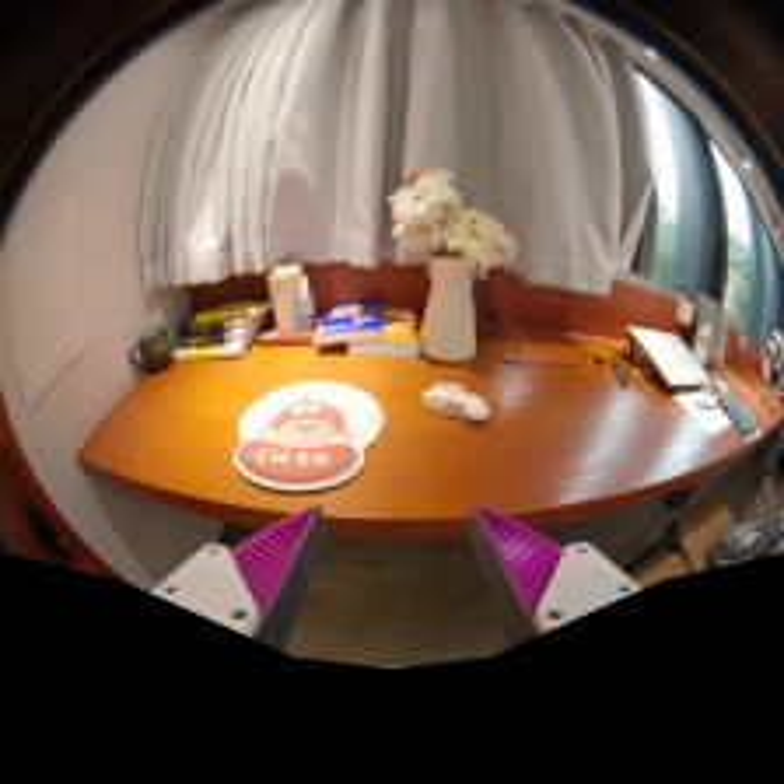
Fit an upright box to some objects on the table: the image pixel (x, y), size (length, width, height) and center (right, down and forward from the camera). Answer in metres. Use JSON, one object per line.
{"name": "pink cartoon placemat", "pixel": [316, 435], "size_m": [0.225, 0.223, 0.021], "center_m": [-0.125, 0.050, 0.438]}

